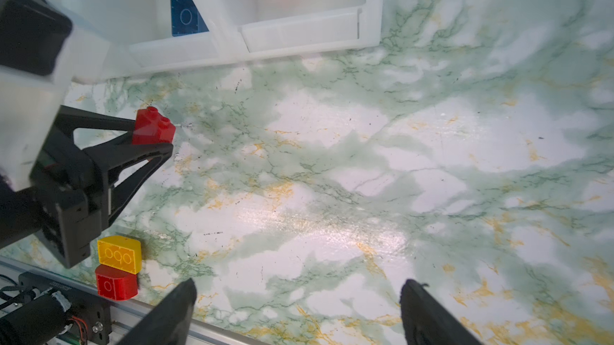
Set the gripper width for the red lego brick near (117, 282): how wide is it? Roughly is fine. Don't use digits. six centimetres
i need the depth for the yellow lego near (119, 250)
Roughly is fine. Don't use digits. thirty-one centimetres
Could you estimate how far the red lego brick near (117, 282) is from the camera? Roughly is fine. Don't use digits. thirty-two centimetres
